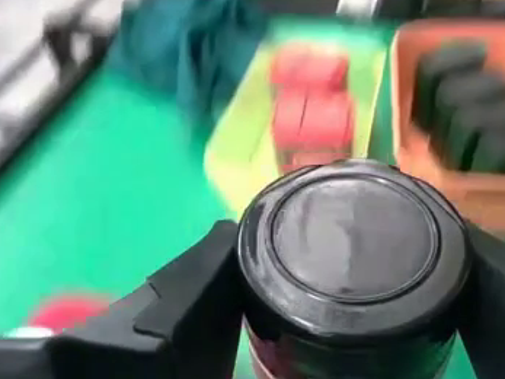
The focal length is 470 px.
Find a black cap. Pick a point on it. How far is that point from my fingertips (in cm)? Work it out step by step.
Where the fingertips would meet: at (343, 245), depth ≈ 11.0 cm
Black cap: at (355, 244), depth ≈ 8.6 cm
Forward = object depth − fingertip depth = 8.6 − 11.0 = -2.4 cm
Right of the fingertips ≈ 0.0 cm
Down from the fingertips ≈ -0.4 cm
Total distance = √(forward² + right² + down²) = √((-2.4)² + 0.0² + (-0.4)²) = 2.4 cm
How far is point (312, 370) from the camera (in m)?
0.081
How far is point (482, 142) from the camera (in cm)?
35.1
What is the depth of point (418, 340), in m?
0.076
